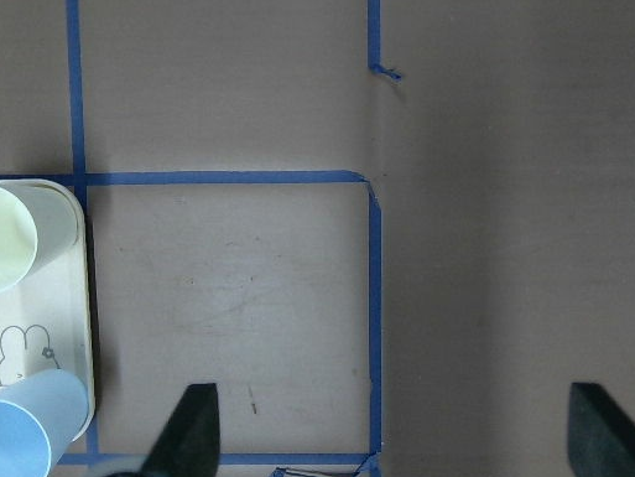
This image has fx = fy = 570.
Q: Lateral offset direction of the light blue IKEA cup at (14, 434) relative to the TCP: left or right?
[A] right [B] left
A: [B] left
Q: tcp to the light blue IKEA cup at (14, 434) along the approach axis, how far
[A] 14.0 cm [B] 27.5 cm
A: [B] 27.5 cm
